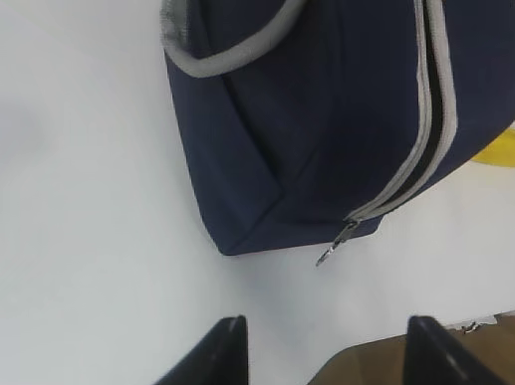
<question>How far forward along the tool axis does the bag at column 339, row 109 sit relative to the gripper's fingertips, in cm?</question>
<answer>approximately 11.8 cm</answer>
